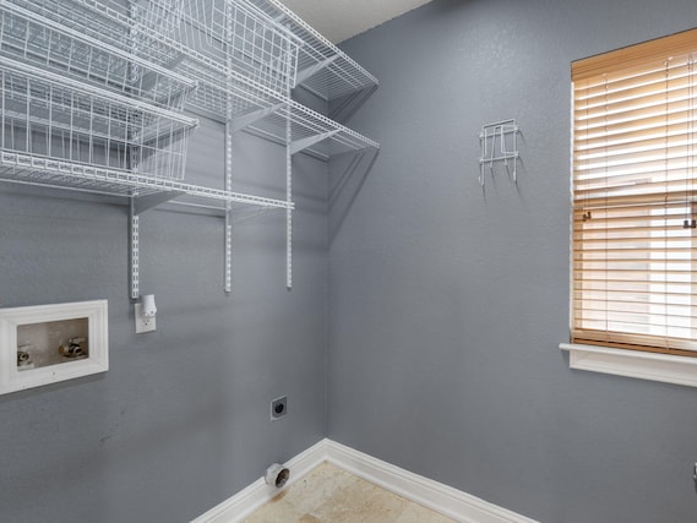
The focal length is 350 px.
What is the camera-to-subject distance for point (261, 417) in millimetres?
1819

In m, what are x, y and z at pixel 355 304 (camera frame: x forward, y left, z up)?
(2.07, -0.05, -0.25)

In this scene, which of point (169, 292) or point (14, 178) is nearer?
point (14, 178)

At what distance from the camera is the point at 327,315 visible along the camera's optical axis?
86.8 inches

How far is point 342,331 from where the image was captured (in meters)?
2.14

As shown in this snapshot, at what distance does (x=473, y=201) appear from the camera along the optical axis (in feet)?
5.40

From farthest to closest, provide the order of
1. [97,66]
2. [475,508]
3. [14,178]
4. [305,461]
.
[305,461]
[475,508]
[97,66]
[14,178]

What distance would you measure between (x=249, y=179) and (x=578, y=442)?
186 centimetres

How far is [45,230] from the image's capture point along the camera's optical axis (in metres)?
1.14

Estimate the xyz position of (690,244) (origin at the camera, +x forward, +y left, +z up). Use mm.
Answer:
(1191, -1206, 60)

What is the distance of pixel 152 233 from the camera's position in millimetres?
1393

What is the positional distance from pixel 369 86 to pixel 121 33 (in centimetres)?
120

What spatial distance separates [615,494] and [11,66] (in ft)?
7.45

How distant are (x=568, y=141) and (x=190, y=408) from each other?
1.93 m

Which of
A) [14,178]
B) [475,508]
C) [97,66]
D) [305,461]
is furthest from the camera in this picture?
[305,461]

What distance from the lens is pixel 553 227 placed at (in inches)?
56.5

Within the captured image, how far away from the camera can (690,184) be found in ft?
3.90

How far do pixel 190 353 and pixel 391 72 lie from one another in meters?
1.73

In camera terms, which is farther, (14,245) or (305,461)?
(305,461)

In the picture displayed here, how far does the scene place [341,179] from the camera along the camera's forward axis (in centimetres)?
214

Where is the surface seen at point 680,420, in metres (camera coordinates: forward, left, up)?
(1.20, -1.18, -0.57)

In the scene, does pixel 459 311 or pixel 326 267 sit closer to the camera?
pixel 459 311

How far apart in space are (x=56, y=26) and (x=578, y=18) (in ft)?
5.76
